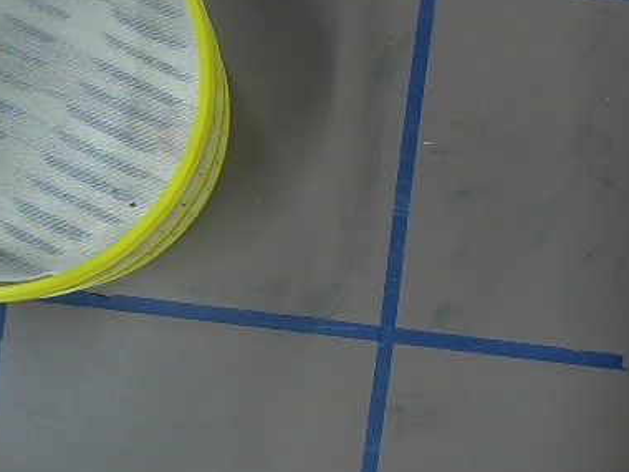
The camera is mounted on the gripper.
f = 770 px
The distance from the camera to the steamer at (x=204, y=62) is thirty-six centimetres.
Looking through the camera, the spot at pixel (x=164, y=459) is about forty-eight centimetres away.
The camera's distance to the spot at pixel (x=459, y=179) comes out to forty-nine centimetres.
